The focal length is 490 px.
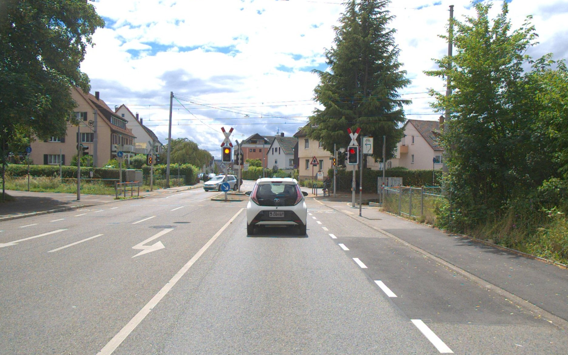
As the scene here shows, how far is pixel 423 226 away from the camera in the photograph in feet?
50.3

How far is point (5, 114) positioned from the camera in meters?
19.3

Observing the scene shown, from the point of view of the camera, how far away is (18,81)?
1969cm

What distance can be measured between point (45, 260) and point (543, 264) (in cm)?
882

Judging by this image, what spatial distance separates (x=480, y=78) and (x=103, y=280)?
9.37 meters

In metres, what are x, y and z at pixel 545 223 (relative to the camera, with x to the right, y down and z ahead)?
(5.65, 0.96, 10.56)

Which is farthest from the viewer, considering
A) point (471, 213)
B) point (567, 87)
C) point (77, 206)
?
point (77, 206)

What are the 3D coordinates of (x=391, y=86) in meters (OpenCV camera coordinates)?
(8.42, -6.80, 38.52)

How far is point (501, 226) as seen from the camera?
11.9 metres

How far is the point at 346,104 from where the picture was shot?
40843mm

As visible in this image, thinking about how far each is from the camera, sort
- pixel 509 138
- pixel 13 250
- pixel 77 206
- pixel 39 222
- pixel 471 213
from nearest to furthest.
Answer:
1. pixel 13 250
2. pixel 509 138
3. pixel 471 213
4. pixel 39 222
5. pixel 77 206

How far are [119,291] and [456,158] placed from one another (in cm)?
1020

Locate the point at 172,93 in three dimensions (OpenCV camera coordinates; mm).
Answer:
(-12219, -8731, 53559)

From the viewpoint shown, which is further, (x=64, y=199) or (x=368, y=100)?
(x=368, y=100)

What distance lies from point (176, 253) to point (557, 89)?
8350 mm

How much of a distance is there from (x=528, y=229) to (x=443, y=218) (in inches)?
151

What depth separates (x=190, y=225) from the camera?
1502cm

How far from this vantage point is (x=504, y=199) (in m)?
13.2

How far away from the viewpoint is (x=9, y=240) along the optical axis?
38.1 feet

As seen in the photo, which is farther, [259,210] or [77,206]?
[77,206]

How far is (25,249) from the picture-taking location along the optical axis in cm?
1018

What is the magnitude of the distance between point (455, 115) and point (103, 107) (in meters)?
72.8

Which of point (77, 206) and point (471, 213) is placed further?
point (77, 206)
